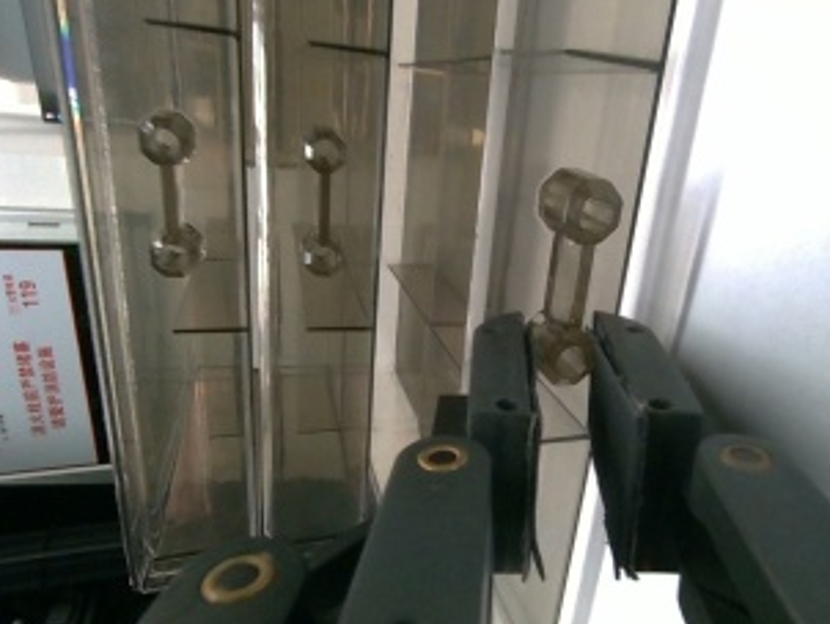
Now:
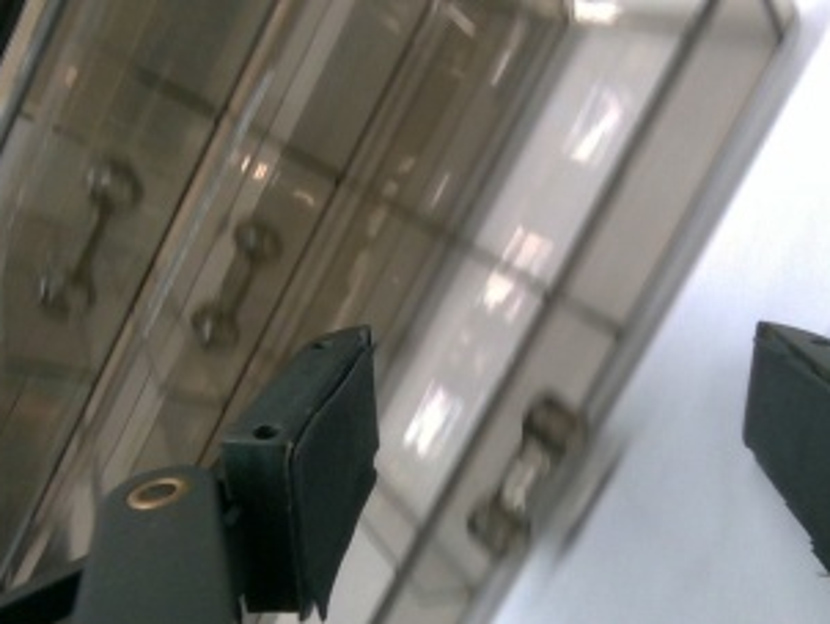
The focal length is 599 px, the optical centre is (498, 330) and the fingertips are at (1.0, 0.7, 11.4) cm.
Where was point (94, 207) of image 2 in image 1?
[161, 168]
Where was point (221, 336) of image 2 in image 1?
[331, 262]
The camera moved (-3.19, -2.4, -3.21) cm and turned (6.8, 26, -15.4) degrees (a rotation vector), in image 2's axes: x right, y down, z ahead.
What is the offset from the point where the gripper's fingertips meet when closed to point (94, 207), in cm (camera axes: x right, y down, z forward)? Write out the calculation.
Match in image 1: (161, 168)
Lens distortion: small
Without the rotation = (161, 168) rotated by (-6.8, -26, 15.4) degrees = (-243, 20)
Shift in x = -243 − 94 = -337 px
Pixels from centre = -243 − 498 = -741 px
Depth = (focal length × move right − pixels from centre × move ahead) / shift = (599 × (-3.19) − (-741) × (-3.21)) / (-337) = (-1910.81 − 2378.61) / (-337) = -4289.42 / (-337) = 12.7 cm
Right of the camera = (x − centre x) × depth / focal length = (94 − 498) × 12.7 / 599 = -8.6 cm
Down from the camera = (y − centre y) × depth / focal length = (207 − 330) × 12.7 / 599 = -2.6 cm
Offset = (right, down, depth) − fingertips = (-8.6, -2.6, 12.7) − (1.0, 0.7, 11.4) = (-9.6, -3.3, 1.3) cm
Between the fingers? no
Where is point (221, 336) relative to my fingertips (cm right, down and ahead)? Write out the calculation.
Match in image 1: (331, 262)
Lens distortion: small
Without the rotation = (331, 262) rotated by (-6.8, -26, 15.4) degrees = (0, 229)
Shift in x = 0 − 221 = -221 px
Pixels from centre = 0 − 498 = -498 px
Depth = (focal length × move right − pixels from centre × move ahead) / shift = (599 × (-3.19) − (-498) × (-3.21)) / (-221) = (-1910.81 − 1598.58) / (-221) = -3509.39 / (-221) = 15.9 cm
Right of the camera = (x − centre x) × depth / focal length = (221 − 498) × 15.9 / 599 = -7.4 cm
Down from the camera = (y − centre y) × depth / focal length = (336 − 330) × 15.9 / 599 = 0.2 cm
Offset = (right, down, depth) − fingertips = (-7.4, 0.2, 15.9) − (1.0, 0.7, 11.4) = (-8.4, -0.5, 4.5) cm
Between the fingers? no
